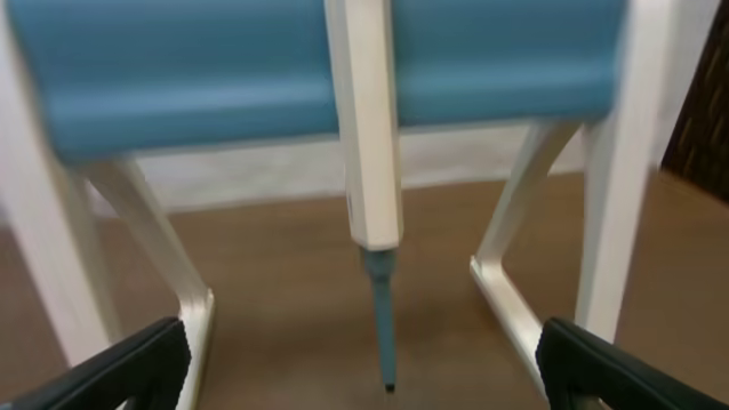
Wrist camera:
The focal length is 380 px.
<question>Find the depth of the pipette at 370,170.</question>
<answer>16.7 cm</answer>
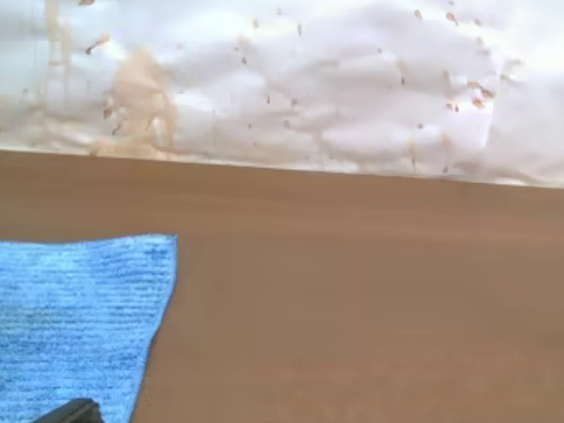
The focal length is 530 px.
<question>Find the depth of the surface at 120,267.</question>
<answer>41.3 cm</answer>
